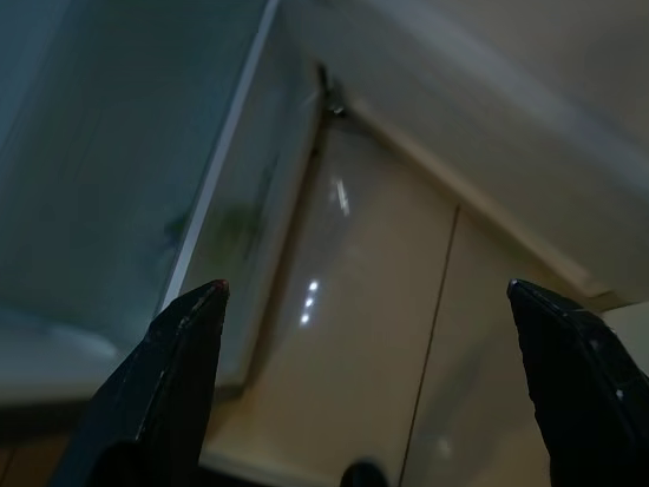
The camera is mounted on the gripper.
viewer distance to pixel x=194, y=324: 87 mm
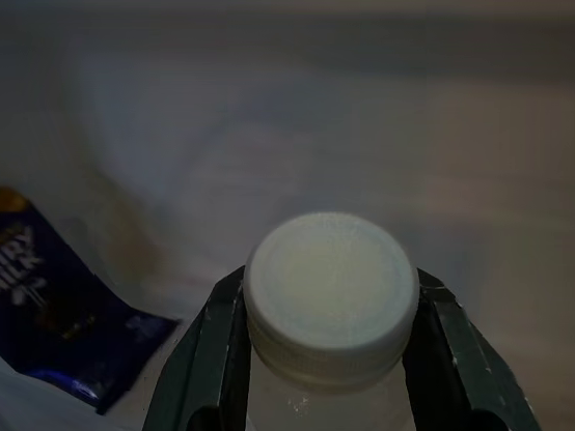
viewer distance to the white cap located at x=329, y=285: 81 mm
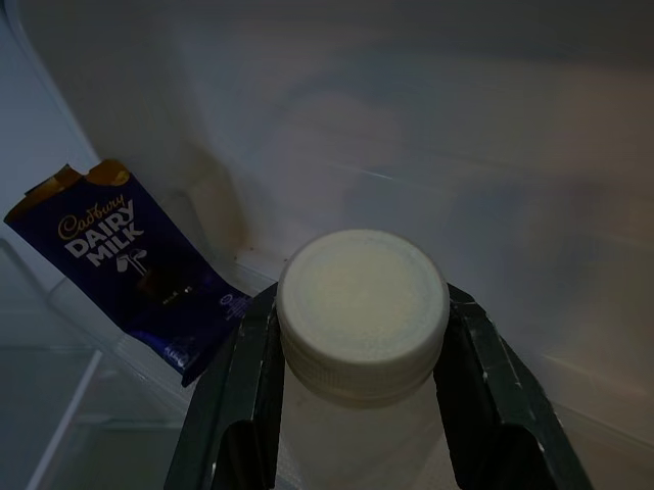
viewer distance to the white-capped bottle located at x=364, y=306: 82 mm
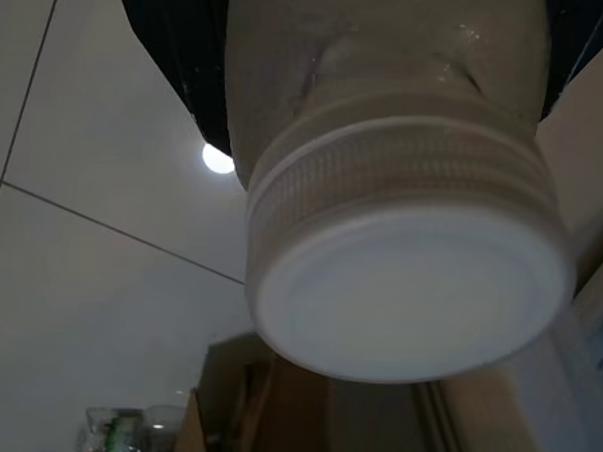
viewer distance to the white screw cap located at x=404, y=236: 57 mm
